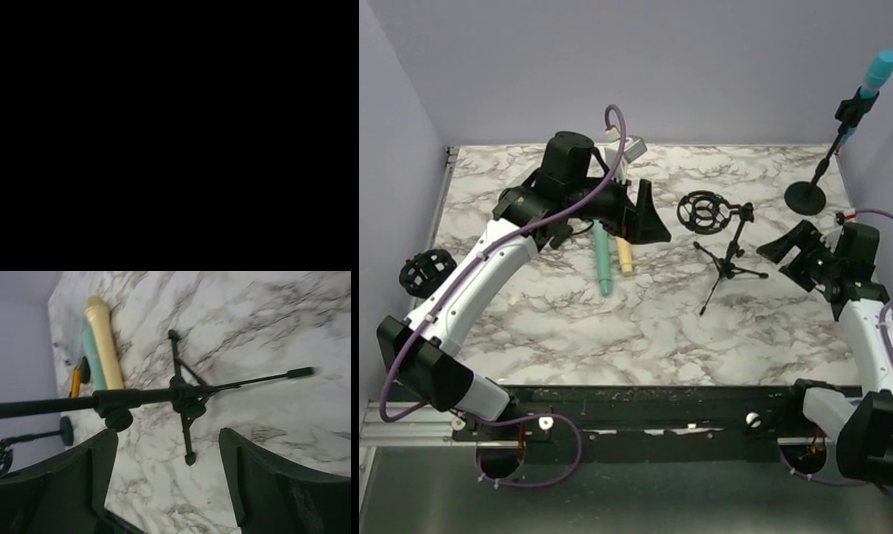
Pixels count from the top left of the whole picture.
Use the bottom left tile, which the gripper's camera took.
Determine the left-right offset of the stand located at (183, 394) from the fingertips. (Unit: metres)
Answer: 0.014 m right, approximately.
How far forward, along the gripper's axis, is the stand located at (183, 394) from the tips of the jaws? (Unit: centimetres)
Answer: About 7.3 cm along the axis.
